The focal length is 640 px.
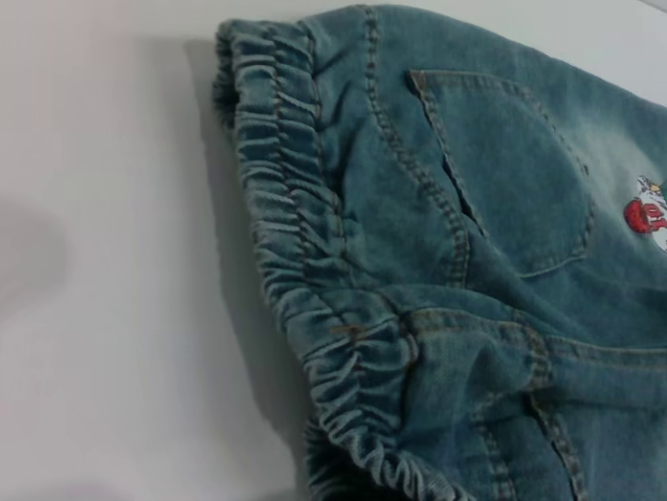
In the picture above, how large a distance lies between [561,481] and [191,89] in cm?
22.0

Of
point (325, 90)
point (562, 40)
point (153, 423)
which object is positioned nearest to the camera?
point (153, 423)

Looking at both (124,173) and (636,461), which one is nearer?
(124,173)

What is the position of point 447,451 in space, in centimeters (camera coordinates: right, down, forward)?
(4.3, 7.6, 24.2)

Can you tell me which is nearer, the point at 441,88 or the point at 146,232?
the point at 146,232

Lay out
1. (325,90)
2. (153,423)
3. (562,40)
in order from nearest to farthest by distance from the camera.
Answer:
(153,423)
(325,90)
(562,40)

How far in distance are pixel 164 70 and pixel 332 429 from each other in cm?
14.9

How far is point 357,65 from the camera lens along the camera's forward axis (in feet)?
0.972

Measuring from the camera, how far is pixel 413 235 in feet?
0.872

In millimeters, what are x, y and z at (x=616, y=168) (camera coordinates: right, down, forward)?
(201, -58, 460)

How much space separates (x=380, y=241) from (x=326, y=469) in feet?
0.297

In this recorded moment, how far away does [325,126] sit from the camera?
0.270 metres

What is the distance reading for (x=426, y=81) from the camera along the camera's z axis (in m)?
0.338

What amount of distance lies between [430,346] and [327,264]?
0.049m

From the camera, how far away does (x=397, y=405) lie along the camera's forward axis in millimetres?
226

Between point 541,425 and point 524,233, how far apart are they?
10.7cm

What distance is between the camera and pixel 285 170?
0.822ft

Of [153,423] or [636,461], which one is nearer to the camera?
[153,423]

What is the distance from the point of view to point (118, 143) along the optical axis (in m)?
0.224

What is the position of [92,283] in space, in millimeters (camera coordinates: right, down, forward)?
(-75, 10, 199)

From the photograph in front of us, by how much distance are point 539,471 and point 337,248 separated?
0.406ft

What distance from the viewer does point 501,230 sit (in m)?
0.333

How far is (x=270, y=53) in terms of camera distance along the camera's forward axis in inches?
9.91
